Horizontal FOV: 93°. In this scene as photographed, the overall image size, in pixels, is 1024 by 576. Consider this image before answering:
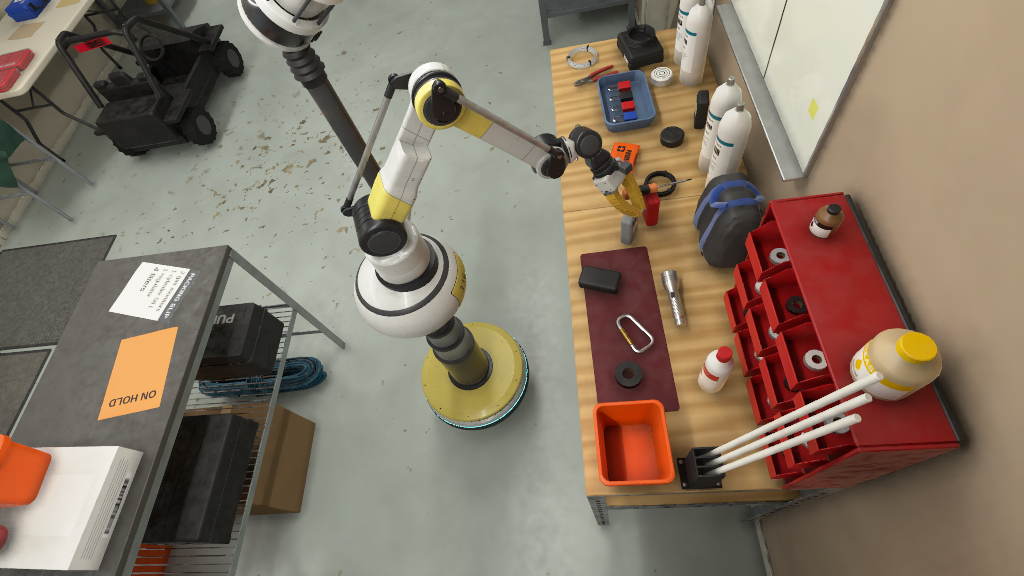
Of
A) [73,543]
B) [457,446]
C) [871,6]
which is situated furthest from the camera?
[457,446]

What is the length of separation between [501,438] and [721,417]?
1194mm

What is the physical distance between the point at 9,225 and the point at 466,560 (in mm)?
4104

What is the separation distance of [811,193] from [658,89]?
0.83 metres

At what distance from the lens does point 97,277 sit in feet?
6.03

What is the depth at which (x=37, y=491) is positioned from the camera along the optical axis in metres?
1.33

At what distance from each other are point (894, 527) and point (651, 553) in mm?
1079

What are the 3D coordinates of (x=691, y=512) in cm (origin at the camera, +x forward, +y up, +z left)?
(190.5, -87.7, -70.1)

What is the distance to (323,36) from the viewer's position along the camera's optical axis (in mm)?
4137

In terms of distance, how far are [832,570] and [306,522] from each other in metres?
1.98

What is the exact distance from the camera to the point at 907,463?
0.83 m

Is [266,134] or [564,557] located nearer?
[564,557]

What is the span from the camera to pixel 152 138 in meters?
3.45

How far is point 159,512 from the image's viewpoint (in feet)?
5.37

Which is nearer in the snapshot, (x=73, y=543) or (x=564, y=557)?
(x=73, y=543)

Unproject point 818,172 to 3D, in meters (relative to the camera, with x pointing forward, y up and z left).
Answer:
(1.111, 0.263, -0.698)

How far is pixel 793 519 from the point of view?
148.0 cm

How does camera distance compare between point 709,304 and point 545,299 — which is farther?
point 545,299

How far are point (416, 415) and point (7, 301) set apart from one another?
3.05 m

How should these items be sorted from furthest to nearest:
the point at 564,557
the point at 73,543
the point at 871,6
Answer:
the point at 564,557, the point at 73,543, the point at 871,6

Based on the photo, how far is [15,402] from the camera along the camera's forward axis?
278.2 cm

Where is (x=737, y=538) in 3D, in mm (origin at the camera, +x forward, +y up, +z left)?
(1835, -943, -849)

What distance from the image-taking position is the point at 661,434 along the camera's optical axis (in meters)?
1.09
